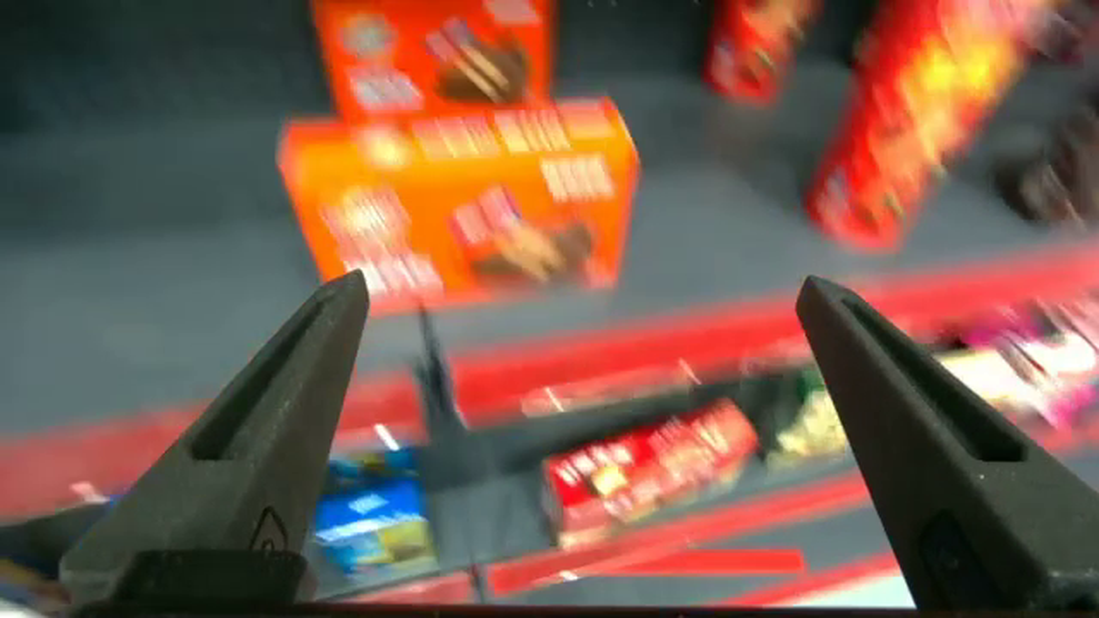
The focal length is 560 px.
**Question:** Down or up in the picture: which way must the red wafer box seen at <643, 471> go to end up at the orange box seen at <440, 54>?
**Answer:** up

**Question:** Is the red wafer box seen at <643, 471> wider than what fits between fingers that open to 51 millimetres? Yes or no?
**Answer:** yes

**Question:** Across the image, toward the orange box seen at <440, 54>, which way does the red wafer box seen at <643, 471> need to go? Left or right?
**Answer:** left

